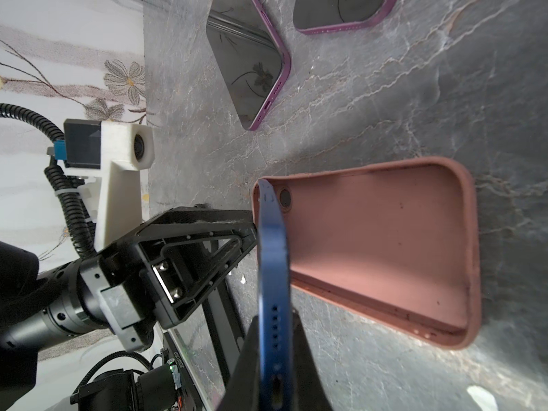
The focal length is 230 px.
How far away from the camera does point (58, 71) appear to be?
51.7cm

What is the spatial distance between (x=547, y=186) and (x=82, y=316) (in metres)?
0.262

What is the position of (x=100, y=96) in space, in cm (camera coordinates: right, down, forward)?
(-42.8, -25.2, 56.8)

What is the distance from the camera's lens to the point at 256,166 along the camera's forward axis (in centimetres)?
21.3

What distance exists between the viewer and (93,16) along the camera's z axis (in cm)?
53.7

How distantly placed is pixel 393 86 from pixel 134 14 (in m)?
0.745

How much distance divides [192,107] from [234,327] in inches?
10.90

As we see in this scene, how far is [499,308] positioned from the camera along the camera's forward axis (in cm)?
9.0

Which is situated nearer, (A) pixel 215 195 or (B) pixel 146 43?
(A) pixel 215 195

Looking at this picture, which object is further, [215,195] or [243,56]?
[215,195]

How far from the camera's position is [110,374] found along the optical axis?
0.383 m

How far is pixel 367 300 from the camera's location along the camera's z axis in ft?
0.424

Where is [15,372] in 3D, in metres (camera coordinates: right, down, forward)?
(-0.194, 0.117, 0.181)

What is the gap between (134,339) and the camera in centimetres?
15.3

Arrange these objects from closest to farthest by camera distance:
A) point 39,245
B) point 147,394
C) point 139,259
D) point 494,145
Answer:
1. point 494,145
2. point 139,259
3. point 147,394
4. point 39,245

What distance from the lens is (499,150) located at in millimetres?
86

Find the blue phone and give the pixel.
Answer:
(273, 266)

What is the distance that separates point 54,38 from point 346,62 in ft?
2.295

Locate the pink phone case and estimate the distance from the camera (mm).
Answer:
[383,249], 120 mm
